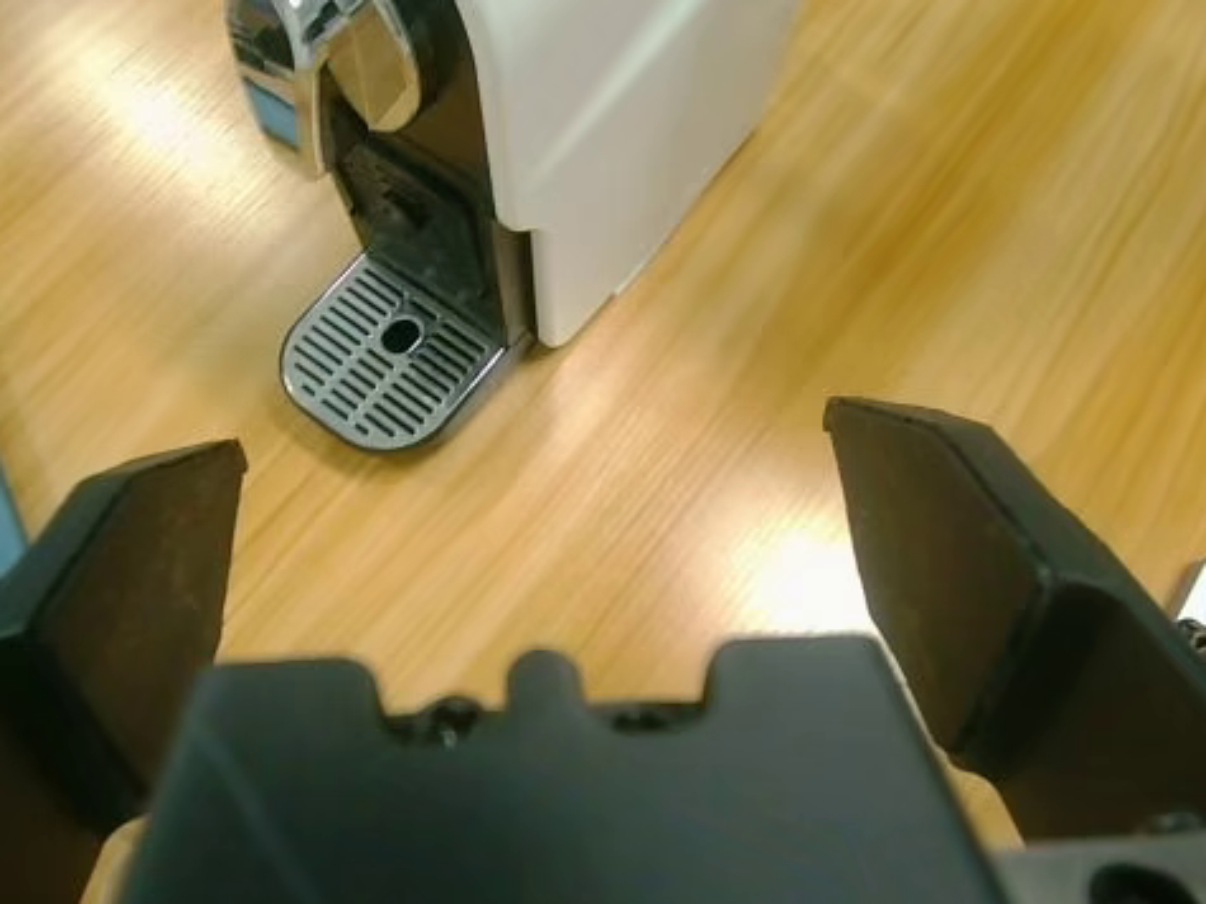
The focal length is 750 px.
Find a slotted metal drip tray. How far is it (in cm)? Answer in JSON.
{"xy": [384, 364], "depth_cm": 32.9}
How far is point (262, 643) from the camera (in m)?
0.32
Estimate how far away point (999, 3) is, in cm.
40.9
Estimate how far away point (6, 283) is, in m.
0.38
